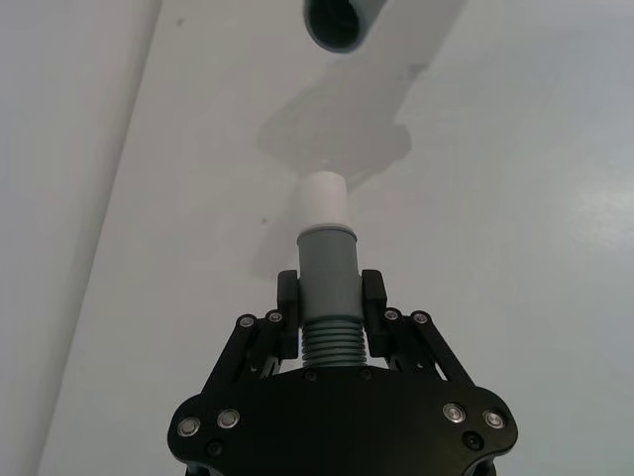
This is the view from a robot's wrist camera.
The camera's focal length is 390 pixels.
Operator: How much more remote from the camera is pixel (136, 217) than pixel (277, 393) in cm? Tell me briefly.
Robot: 24.9 centimetres more distance.
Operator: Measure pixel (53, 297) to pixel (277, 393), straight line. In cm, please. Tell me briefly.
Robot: approx 31.8 centimetres
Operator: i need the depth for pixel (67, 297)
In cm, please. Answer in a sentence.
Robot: It's roughly 34.1 centimetres from the lens.
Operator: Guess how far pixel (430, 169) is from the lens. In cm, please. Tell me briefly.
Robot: Roughly 29.8 centimetres from the viewpoint.
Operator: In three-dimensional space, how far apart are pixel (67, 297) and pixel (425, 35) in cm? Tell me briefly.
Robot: About 38.7 centimetres apart.
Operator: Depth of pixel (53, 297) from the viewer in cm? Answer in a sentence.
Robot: Pixel (53, 297) sits about 33.4 centimetres away.
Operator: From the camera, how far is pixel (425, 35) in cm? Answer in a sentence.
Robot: I'd estimate 33.3 centimetres.
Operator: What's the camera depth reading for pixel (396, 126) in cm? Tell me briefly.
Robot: Maybe 31.6 centimetres.
